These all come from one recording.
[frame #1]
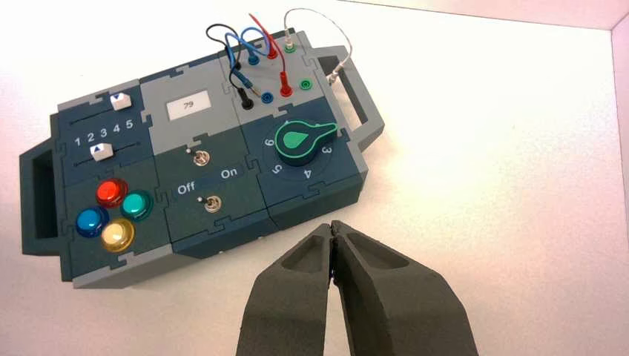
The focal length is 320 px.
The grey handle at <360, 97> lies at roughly 34.8 cm from the camera.
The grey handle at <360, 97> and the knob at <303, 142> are 9.0 cm apart.
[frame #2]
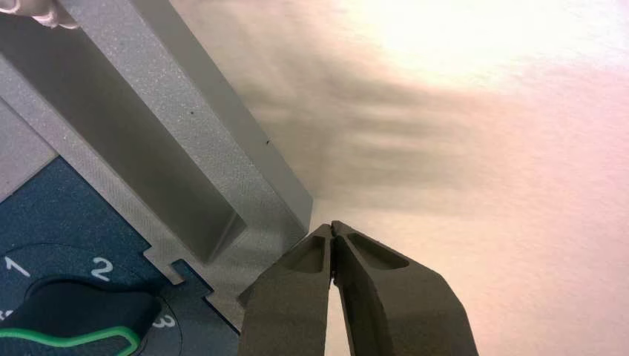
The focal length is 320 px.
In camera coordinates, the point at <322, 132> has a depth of 17.6 cm.
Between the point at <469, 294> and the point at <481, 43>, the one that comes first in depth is the point at <481, 43>.
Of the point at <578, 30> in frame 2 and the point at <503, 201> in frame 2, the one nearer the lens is the point at <578, 30> in frame 2.
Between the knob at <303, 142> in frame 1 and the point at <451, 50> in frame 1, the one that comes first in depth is the knob at <303, 142> in frame 1.
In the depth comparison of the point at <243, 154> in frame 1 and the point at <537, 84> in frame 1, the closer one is the point at <243, 154> in frame 1.
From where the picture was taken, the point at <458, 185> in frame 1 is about 39.7 cm away.
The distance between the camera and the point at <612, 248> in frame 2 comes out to 19.1 cm.
